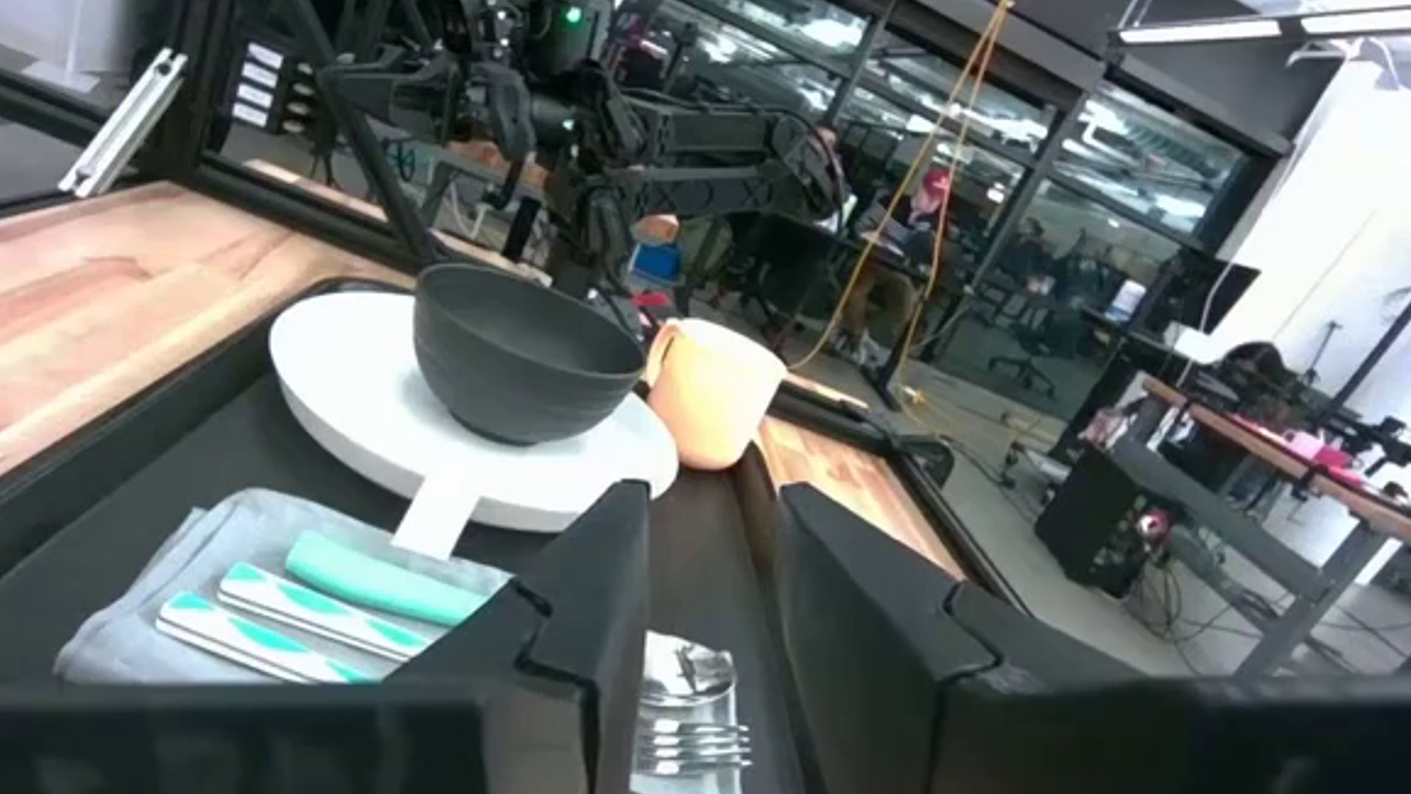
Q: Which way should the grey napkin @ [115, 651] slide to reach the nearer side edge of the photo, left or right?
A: left
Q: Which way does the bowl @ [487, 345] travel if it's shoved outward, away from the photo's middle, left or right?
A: left
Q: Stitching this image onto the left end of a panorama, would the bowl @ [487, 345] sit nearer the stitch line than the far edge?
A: no
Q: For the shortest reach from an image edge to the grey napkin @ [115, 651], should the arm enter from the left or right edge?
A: left
